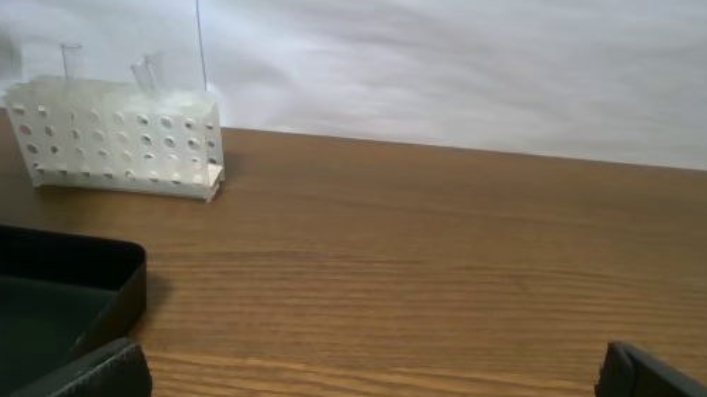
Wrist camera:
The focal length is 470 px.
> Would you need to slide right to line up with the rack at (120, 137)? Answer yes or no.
No
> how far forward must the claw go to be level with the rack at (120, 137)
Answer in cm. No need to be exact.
34 cm
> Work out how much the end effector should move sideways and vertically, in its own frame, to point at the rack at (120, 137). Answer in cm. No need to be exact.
Left: 24 cm and down: 6 cm
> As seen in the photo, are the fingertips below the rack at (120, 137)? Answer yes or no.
Yes
